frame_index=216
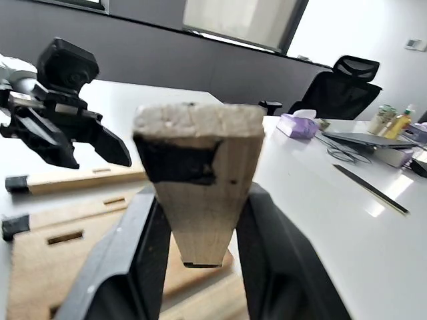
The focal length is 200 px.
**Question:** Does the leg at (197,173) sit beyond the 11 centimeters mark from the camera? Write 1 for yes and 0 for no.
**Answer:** 0

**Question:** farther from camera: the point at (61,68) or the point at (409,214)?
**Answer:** The point at (409,214) is more distant.

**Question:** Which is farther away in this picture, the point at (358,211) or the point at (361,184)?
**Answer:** The point at (361,184) lies farther out.

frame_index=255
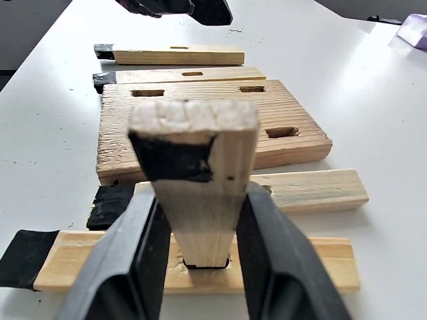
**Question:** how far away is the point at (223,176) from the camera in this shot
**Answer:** Somewhere near 6 centimeters.

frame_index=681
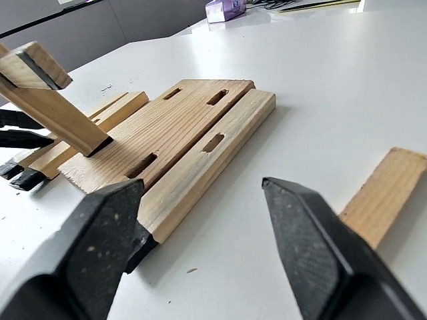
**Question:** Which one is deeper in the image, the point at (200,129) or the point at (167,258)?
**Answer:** That's the point at (200,129).

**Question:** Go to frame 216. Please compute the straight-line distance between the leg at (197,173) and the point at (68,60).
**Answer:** Roughly 23 centimeters in a straight line.

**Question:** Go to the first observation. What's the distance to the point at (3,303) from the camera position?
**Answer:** Approximately 19 centimeters.

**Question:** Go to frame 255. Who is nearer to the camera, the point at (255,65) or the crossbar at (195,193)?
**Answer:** The crossbar at (195,193) is in front.

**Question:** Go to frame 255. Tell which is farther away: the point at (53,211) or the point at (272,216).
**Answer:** The point at (53,211) is further.

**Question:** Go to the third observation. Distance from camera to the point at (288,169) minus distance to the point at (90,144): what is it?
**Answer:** Around -6 centimeters, I think.

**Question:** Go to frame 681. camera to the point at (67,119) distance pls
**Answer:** 21 centimeters or so.

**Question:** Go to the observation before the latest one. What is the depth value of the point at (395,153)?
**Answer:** The point at (395,153) sits about 23 centimeters away.

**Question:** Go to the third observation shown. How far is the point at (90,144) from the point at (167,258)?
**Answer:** About 16 centimeters.

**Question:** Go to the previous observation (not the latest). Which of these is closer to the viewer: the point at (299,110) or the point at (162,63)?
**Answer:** Going with the point at (299,110).

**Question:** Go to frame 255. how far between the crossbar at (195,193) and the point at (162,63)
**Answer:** Roughly 30 centimeters.

